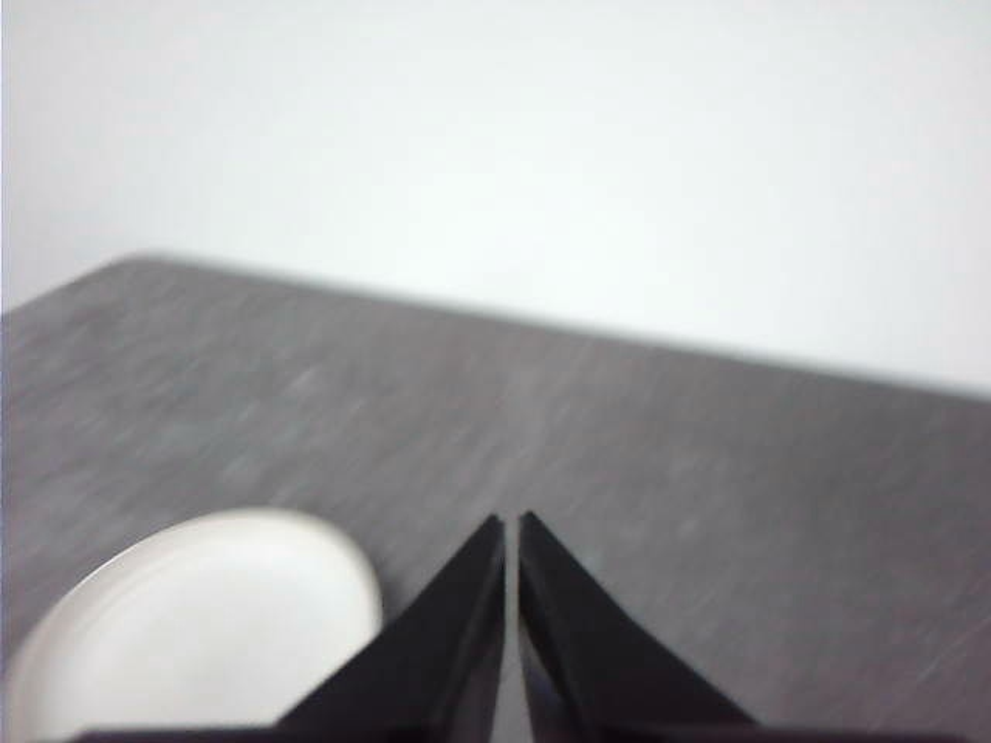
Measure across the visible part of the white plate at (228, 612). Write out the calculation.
Physical size ≈ 20.7 cm
Opposite edges: (31, 634), (380, 607)
Size in pixels = sqrt((380 - 31)^2 + (634 - 607)^2) = 350 px
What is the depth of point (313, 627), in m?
0.456
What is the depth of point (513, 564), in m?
0.505
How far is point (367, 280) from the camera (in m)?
0.879
